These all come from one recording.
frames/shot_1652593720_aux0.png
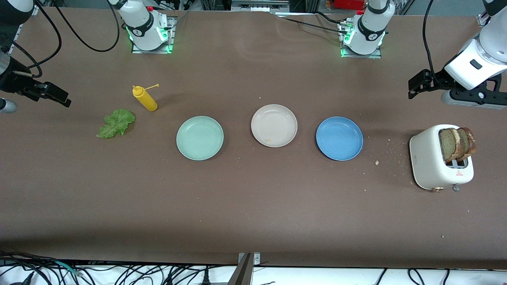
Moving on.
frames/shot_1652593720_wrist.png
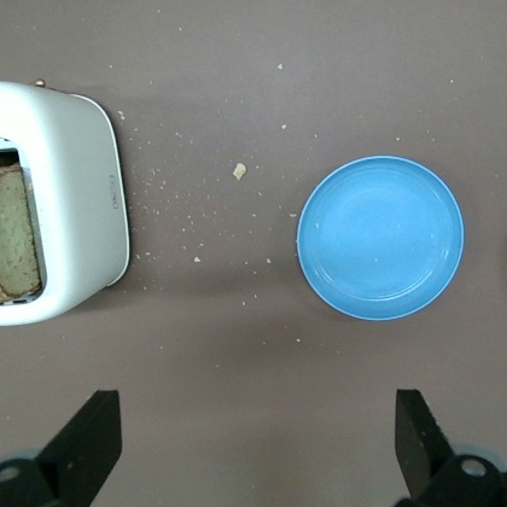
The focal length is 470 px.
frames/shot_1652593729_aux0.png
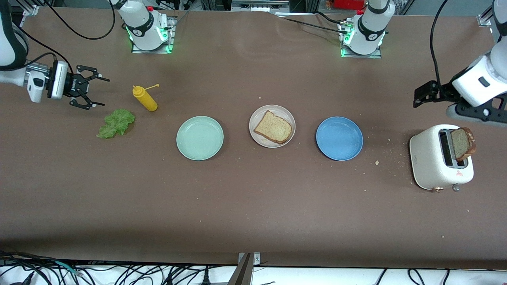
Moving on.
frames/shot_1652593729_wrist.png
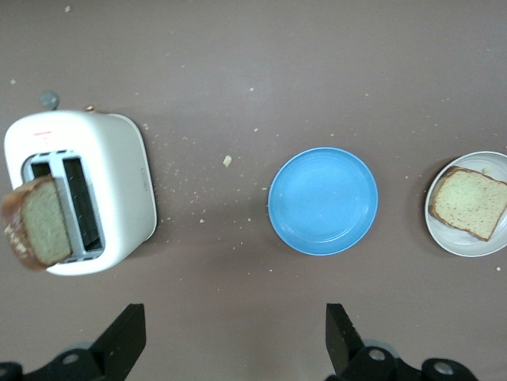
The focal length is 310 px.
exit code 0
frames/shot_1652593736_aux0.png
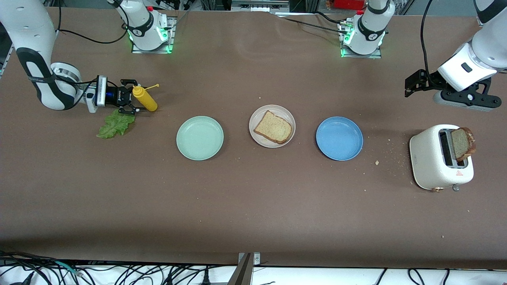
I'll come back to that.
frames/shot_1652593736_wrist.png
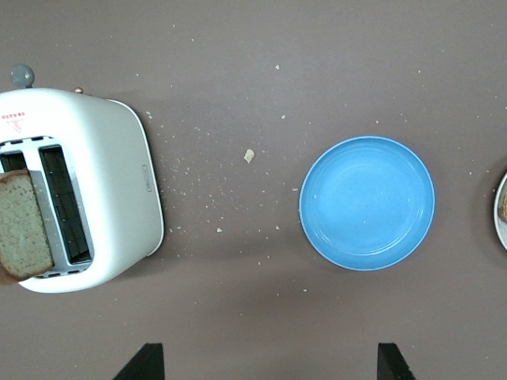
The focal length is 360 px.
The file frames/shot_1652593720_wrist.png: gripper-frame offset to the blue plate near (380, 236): right by 12.3cm, up by 0.8cm and forward by 41.4cm
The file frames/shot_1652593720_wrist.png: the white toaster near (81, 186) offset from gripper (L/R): left by 19.1cm
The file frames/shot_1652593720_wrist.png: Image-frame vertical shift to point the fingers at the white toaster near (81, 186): up
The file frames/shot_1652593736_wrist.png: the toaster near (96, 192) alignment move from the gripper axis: left by 20.2cm and up by 6.5cm
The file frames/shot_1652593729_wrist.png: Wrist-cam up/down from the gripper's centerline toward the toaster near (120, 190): up
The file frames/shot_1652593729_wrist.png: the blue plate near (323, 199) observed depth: 57.1cm
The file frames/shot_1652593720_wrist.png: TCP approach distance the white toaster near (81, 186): 29.5cm
